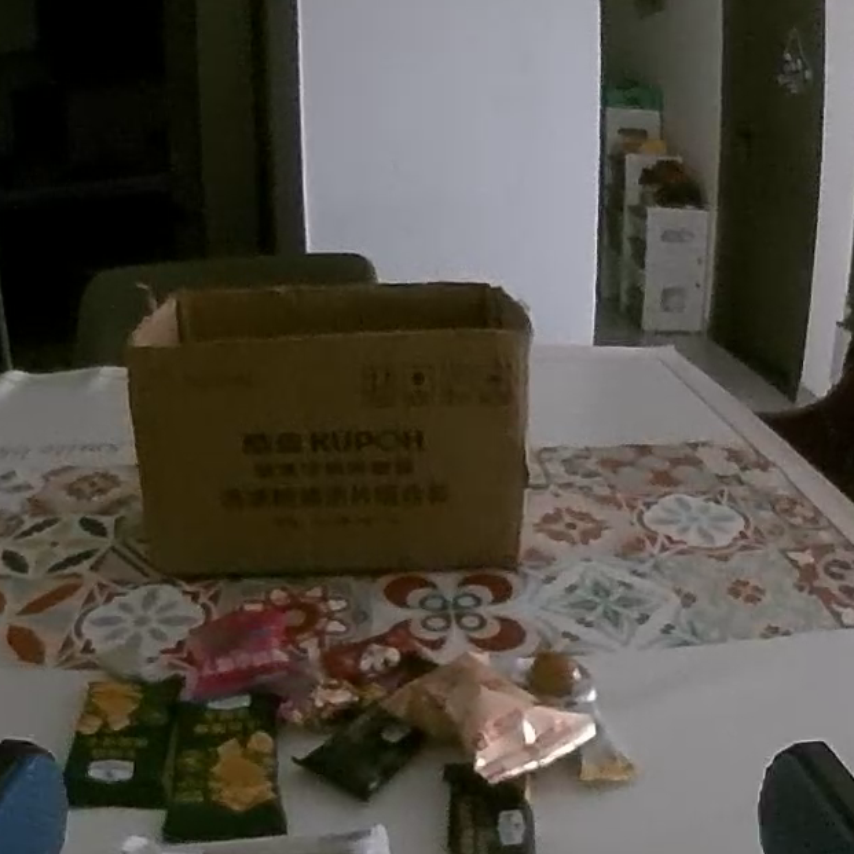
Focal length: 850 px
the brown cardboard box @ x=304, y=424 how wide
Roughly 22.5 centimeters.
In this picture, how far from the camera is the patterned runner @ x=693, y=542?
Roughly 55.2 centimeters.
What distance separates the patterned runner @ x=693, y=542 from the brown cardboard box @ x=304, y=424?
Roughly 27.1 centimeters.
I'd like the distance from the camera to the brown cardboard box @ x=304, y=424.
Roughly 47.5 centimeters.
